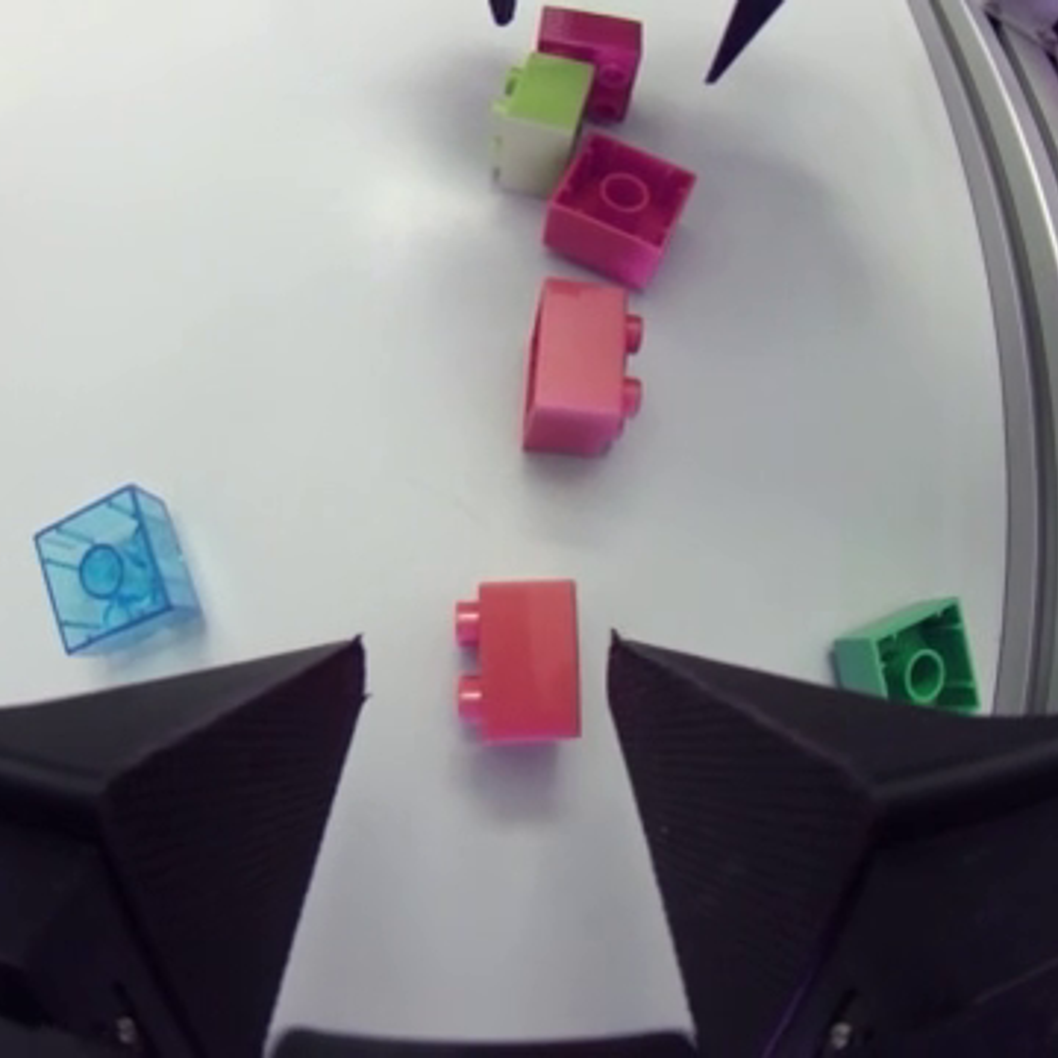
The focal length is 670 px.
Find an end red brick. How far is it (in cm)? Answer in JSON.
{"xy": [518, 653], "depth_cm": 12.5}
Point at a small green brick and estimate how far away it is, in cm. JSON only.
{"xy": [909, 653], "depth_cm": 13.7}
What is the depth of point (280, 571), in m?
0.158
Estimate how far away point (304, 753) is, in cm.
8.0
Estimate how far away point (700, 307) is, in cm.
17.9
